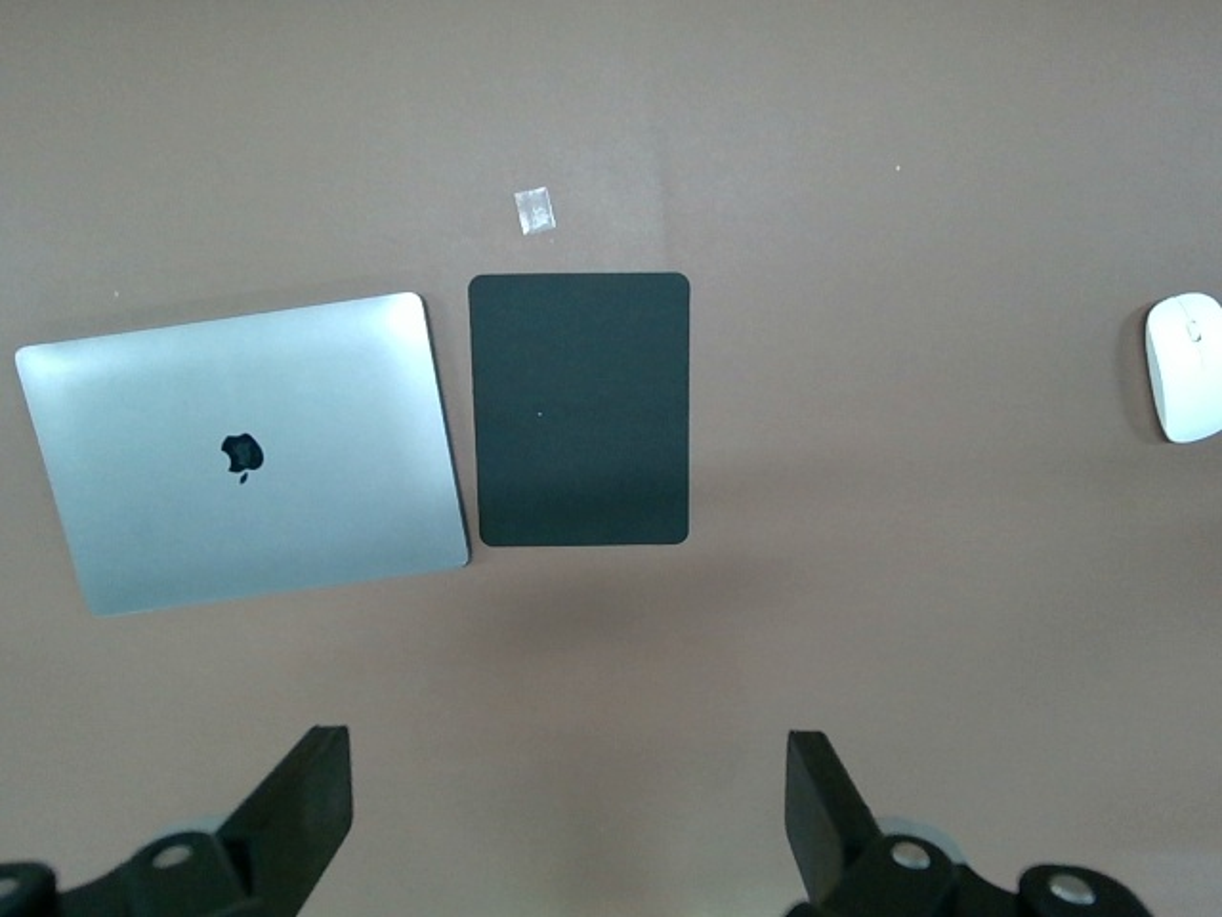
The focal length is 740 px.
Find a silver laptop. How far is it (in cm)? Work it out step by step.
Pixel: (252, 453)
Endpoints: (53, 484), (446, 428)
Apparent span = √((446 - 53)² + (484 - 428)²) = 397 px
Physical span ≈ 30.0 cm
Depth = focal length × physical span / apparent span = 740 × 30.0 / 397 = 55.9 cm
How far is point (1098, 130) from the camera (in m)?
0.530
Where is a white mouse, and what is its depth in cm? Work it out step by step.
Pixel: (1186, 323)
Endpoints: (1183, 295), (1183, 442)
Apparent span = 442 - 295 = 147 px
Physical span ≈ 11.1 cm
Depth = focal length × physical span / apparent span = 740 × 11.1 / 147 = 55.9 cm
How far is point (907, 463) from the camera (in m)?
0.574
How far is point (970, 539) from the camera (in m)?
0.586
